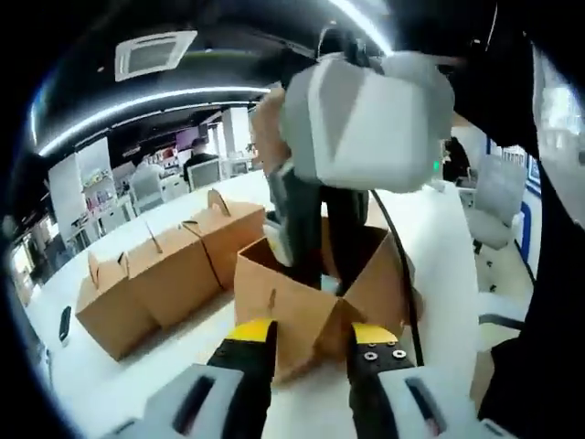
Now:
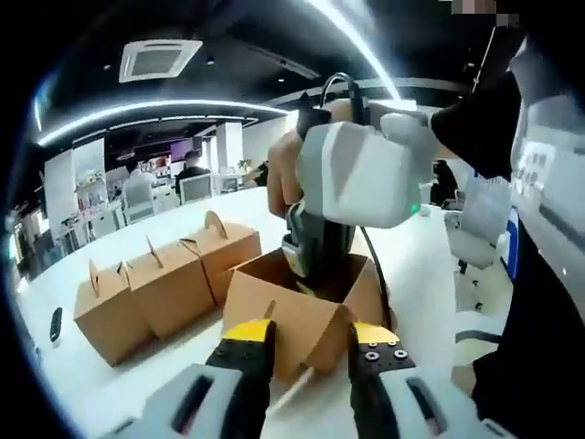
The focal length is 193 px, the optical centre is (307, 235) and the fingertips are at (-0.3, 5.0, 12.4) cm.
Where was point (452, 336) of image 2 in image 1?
[475, 318]
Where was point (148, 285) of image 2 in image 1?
[147, 272]
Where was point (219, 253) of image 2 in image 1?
[222, 232]
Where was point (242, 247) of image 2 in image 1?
[247, 224]
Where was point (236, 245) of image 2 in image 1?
[240, 223]
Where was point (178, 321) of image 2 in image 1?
[181, 309]
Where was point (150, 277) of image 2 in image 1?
[149, 263]
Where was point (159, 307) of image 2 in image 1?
[160, 295]
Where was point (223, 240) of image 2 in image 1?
[226, 219]
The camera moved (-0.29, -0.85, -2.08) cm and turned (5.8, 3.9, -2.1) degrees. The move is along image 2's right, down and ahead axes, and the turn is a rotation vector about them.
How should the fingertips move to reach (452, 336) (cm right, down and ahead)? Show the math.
Match in image 1: (475, 318)
Lens distortion: too large to triangulate
Estimated depth: about 15.6 cm
Right of the camera: about 17.3 cm
Down from the camera: about 11.9 cm
From the fingertips = (right, down, depth) - fingertips = (17.3, 11.9, 15.6) - (-0.3, 5.0, 12.4) = (17.6, 6.9, 3.2) cm
Between the fingers? no
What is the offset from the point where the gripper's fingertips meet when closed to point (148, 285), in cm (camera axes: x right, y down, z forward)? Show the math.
Match in image 1: (147, 272)
Lens distortion: large, but it mostly cancels out here
Corrected for the turn = (147, 272) rotated by (-5.8, -3.9, 2.1) degrees = (117, 289)
Parallax in x = 117 - 148 = -31 px
Pixels from centre = 117 - 307 = -190 px
Depth = (focal length * move right - pixels from centre * move ahead) / parallax = (193 * (-0.29) - (-190) * (-2.08)) / (-31) = (-55.97 - 395.2) / (-31) = -451.17 / (-31) = 14.6 cm
Right of the camera: about -16.6 cm
Down from the camera: about 5.3 cm
From the fingertips = (right, down, depth) - fingertips = (-16.6, 5.3, 14.6) - (-0.3, 5.0, 12.4) = (-16.3, 0.3, 2.2) cm
Between the fingers? no
